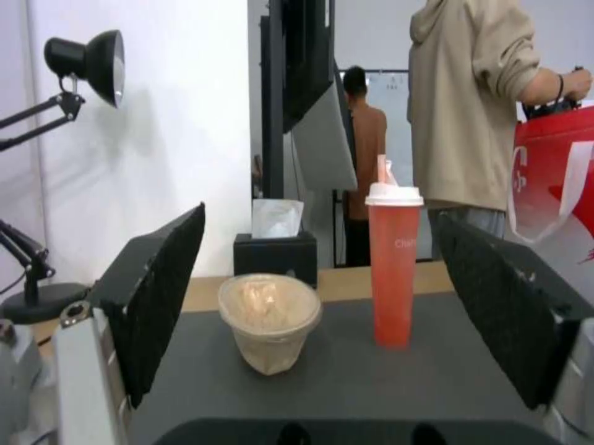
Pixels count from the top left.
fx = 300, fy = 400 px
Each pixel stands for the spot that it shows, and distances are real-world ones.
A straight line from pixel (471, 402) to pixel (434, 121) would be 39.1 inches long.
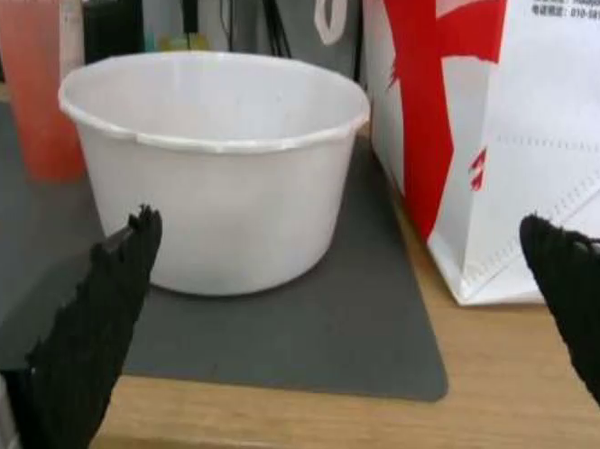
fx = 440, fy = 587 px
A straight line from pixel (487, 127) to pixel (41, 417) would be 10.3 inches long.
